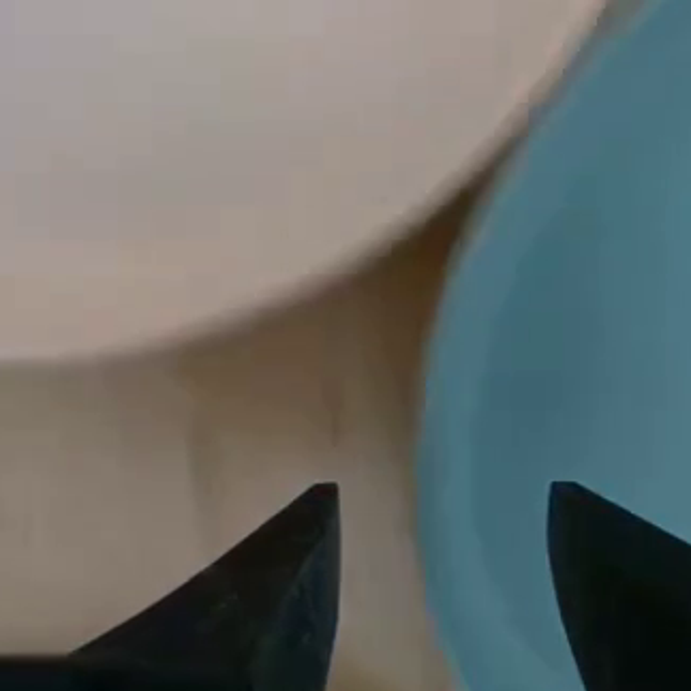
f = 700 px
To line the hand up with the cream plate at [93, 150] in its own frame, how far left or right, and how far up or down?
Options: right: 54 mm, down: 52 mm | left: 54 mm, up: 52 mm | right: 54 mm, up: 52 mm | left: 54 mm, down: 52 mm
left: 54 mm, up: 52 mm
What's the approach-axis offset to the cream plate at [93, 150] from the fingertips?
11 mm
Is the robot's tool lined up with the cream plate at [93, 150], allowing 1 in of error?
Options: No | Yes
No
